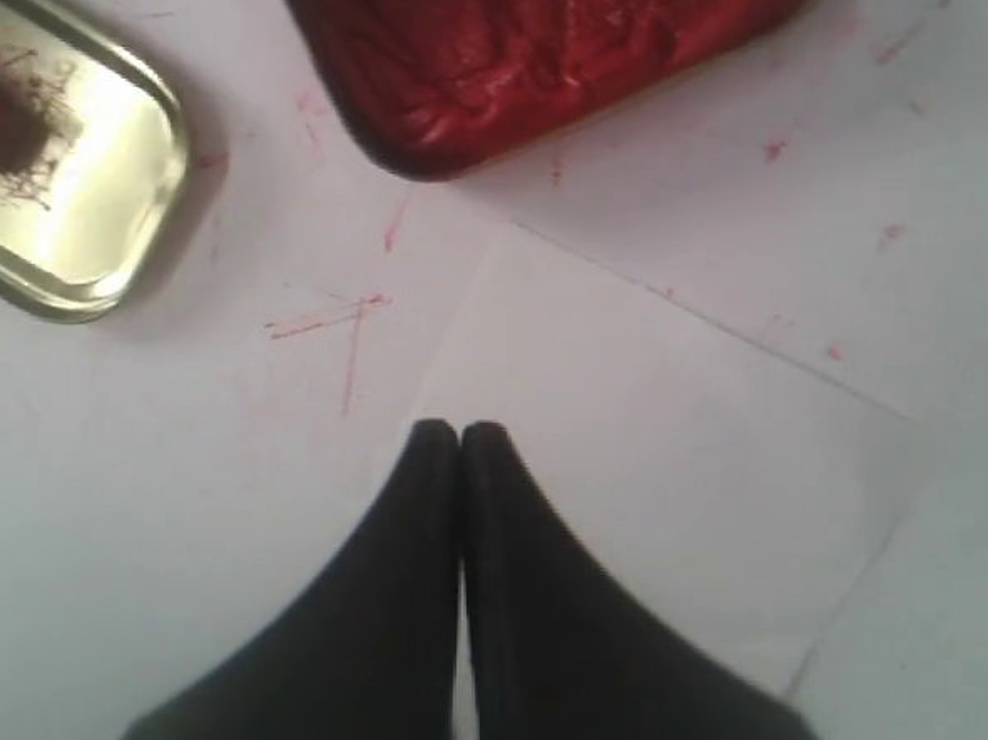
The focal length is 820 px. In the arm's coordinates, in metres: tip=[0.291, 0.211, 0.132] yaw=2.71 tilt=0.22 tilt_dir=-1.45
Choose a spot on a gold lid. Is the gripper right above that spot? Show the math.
Gold lid: at (102, 258)
Going straight down, the gripper lands at: (499, 350)
Gap right in the picture ≈ -0.121 m
Gap up in the picture ≈ 0.023 m
Picture right, in the arm's axes = (cos(yaw), sin(yaw)) = (cos(2.71), sin(2.71)) = (-0.908, 0.418)
Picture up, in the arm's axes = (-sin(yaw), cos(yaw)) = (-0.418, -0.908)
Move = gap right × picture right + gap up × picture up = -0.121 × (-0.908, 0.418) + 0.023 × (-0.418, -0.908) = (0.100, -0.071) m
Goal = tip + move = (0.291, 0.211) + (0.100, -0.071) = (0.391, 0.140) m
Distance to move = √(0.100² + (-0.071)²) = 0.123 m
Lined up (within 0.02 m)? 0.123 ≥ 0.02, so no
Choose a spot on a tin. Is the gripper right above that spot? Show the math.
Tin: at (535, 22)
Going straight down, the gripper lands at: (499, 350)
Gap right in the picture ≈ 0.007 m
Gap up in the picture ≈ 0.091 m
Picture right, in the arm's axes = (cos(yaw), sin(yaw)) = (cos(2.71), sin(2.71)) = (-0.908, 0.418)
Picture up, in the arm's axes = (-sin(yaw), cos(yaw)) = (-0.418, -0.908)
Move = gap right × picture right + gap up × picture up = 0.007 × (-0.908, 0.418) + 0.091 × (-0.418, -0.908) = (-0.044, -0.080) m
Goal = tip + move = (0.291, 0.211) + (-0.044, -0.080) = (0.247, 0.131) m
Distance to move = √((-0.044)² + (-0.080)²) = 0.091 m
Lined up (within 0.02 m)? 0.091 ≥ 0.02, so no
